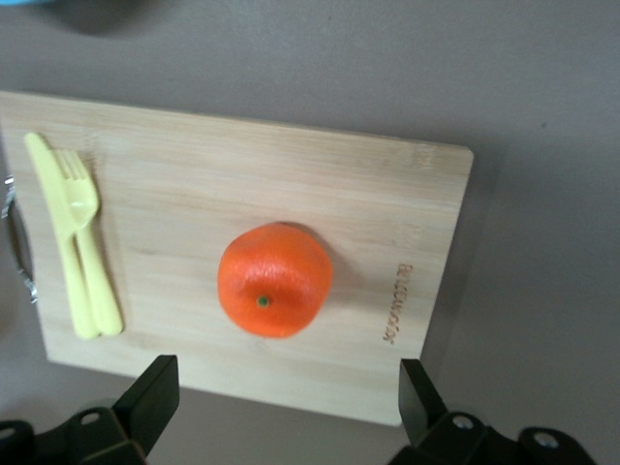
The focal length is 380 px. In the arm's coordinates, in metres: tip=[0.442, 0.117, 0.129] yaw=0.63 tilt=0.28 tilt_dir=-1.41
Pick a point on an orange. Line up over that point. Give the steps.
Orange: at (275, 281)
Going straight down, the gripper lands at: (311, 298)
Gap right in the picture ≈ -0.021 m
Gap up in the picture ≈ 0.013 m
Picture right, in the arm's axes = (cos(yaw), sin(yaw)) = (cos(0.63), sin(0.63)) = (0.808, 0.589)
Picture up, in the arm's axes = (-sin(yaw), cos(yaw)) = (-0.589, 0.808)
Move = gap right × picture right + gap up × picture up = -0.021 × (0.808, 0.589) + 0.013 × (-0.589, 0.808) = (-0.025, -0.002) m
Target = tip + move = (0.442, 0.117) + (-0.025, -0.002) = (0.417, 0.115) m
Length of the move = √((-0.025)² + (-0.002)²) = 0.025 m
Lined up to begin with (within 0.02 m)? 0.025 ≥ 0.02, so no
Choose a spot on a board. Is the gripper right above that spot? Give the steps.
Board: at (242, 166)
Going straight down, the gripper lands at: (311, 298)
Gap right in the picture ≈ -0.052 m
Gap up in the picture ≈ 0.075 m
Picture right, in the arm's axes = (cos(yaw), sin(yaw)) = (cos(0.63), sin(0.63)) = (0.808, 0.589)
Picture up, in the arm's axes = (-sin(yaw), cos(yaw)) = (-0.589, 0.808)
Move = gap right × picture right + gap up × picture up = -0.052 × (0.808, 0.589) + 0.075 × (-0.589, 0.808) = (-0.086, 0.030) m
Target = tip + move = (0.442, 0.117) + (-0.086, 0.030) = (0.356, 0.147) m
Length of the move = √((-0.086)² + 0.030²) = 0.091 m
Lined up (within 0.02 m)? 0.091 ≥ 0.02, so no
